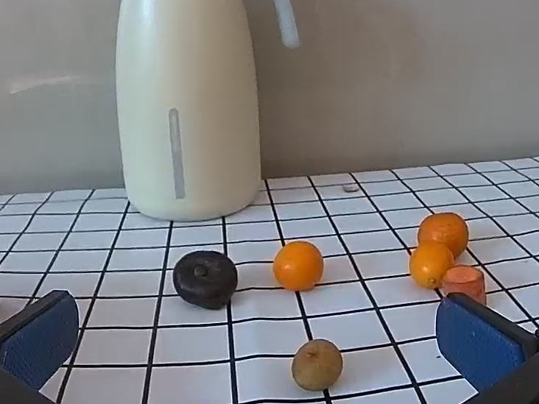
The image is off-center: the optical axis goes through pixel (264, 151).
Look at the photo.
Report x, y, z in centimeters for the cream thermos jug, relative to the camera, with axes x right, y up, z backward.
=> -6.0, 6.1, -46.1
